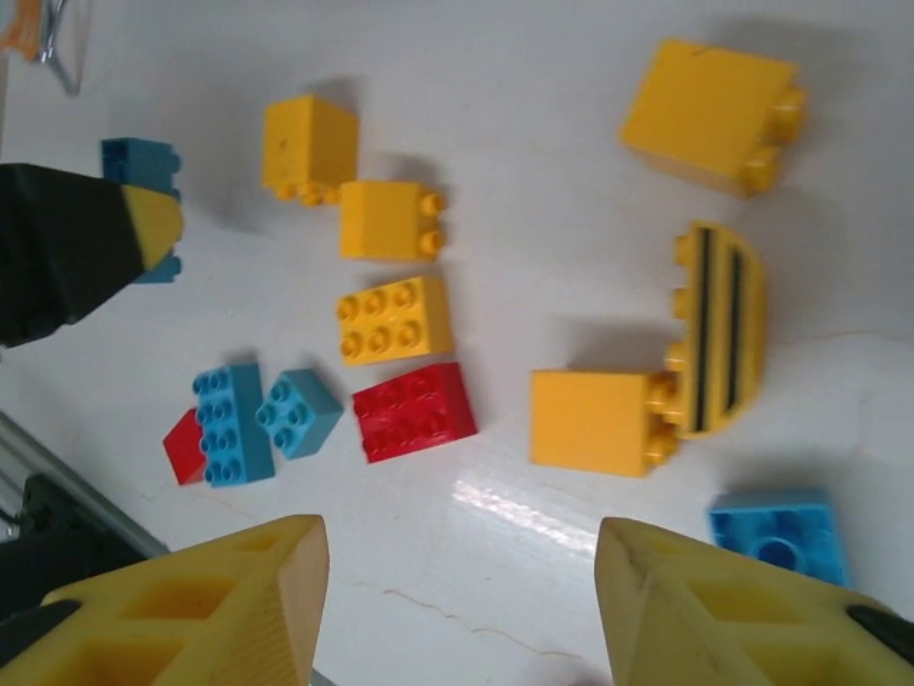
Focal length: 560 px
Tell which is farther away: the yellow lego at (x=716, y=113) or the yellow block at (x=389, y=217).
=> The yellow block
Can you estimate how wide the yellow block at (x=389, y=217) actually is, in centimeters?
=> 4.1 cm
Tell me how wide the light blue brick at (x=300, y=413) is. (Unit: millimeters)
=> 36 mm
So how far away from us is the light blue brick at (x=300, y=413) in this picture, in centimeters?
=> 26.3 cm
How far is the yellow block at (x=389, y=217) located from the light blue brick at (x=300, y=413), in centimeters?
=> 10.1 cm
